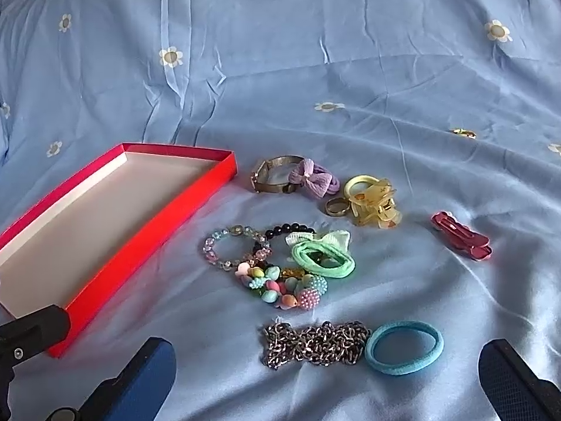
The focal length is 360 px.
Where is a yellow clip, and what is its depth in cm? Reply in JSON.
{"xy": [371, 199], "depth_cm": 29.2}
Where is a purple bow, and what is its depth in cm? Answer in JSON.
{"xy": [320, 181], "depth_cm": 33.1}
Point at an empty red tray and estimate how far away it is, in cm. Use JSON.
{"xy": [178, 219], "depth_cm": 32.5}
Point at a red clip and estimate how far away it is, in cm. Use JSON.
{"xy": [461, 233], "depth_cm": 26.2}
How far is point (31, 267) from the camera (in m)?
0.292
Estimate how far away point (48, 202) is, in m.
0.357
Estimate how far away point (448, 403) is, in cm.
15.4
